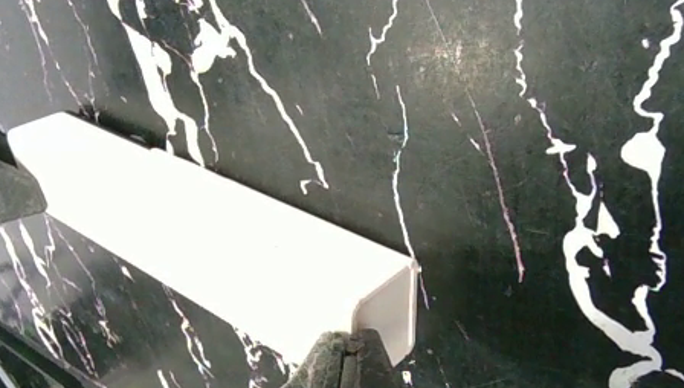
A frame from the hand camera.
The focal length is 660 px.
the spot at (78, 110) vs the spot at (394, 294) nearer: The spot at (394, 294).
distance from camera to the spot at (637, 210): 4.4in.
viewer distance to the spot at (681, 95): 4.0in.
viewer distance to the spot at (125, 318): 11.7in.
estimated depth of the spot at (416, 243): 6.0in.
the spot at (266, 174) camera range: 7.2in.
